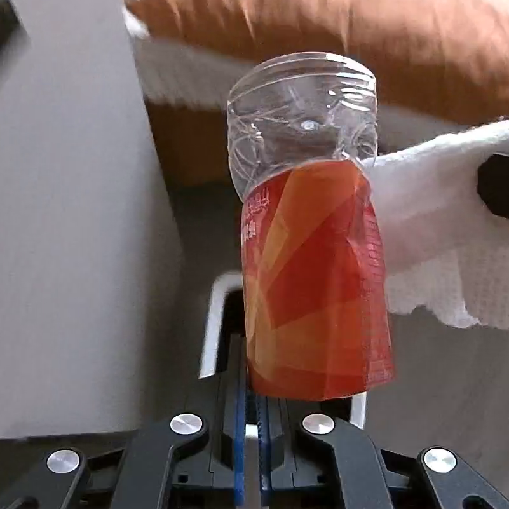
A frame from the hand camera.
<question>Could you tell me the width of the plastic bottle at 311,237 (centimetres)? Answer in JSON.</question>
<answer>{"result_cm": 3.6}</answer>
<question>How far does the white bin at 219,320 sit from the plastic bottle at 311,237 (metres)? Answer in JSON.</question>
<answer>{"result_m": 0.413}</answer>
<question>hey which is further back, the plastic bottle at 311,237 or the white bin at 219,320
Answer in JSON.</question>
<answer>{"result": "white bin"}</answer>
